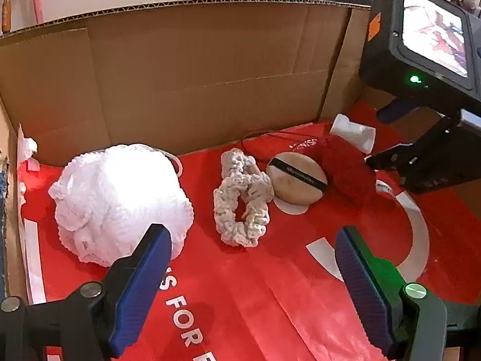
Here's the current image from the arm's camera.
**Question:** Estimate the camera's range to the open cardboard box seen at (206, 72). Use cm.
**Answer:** 21.0 centimeters

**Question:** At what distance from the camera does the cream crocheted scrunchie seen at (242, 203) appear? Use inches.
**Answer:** 8.7 inches

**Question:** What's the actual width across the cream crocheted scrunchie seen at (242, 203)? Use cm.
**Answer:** 4.0 centimeters

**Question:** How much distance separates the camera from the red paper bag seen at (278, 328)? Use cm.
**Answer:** 16.7 centimeters

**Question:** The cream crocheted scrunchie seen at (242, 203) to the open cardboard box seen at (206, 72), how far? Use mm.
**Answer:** 100 millimeters

